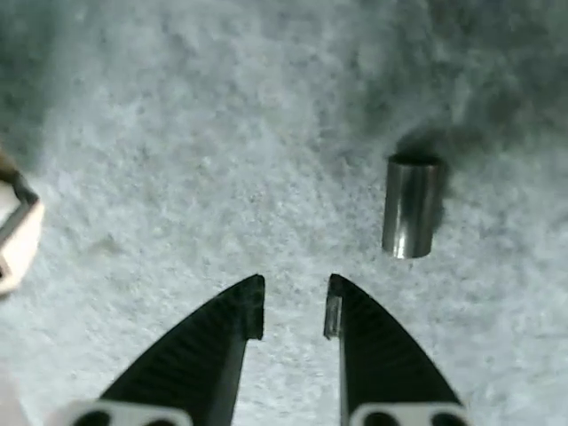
> does the spot at (249, 257) sit closer to the lens than the loose sleeve at (410, 207) does
No
> Check whether the spot at (58, 264) lies at a greater depth than the spot at (337, 310).
Yes
> How far does the spot at (450, 408) lie from the point of view of this shot?
7.8 cm
> How far back from the lens is the spot at (118, 152)?
17.2 cm
> Distance of the spot at (55, 56) from the lens?
16.2 cm
> What's the depth of the spot at (118, 391) in this frame?
7.8 cm
> I'm wondering how far the spot at (58, 264) is from the loose sleeve at (410, 207).
17.3 cm
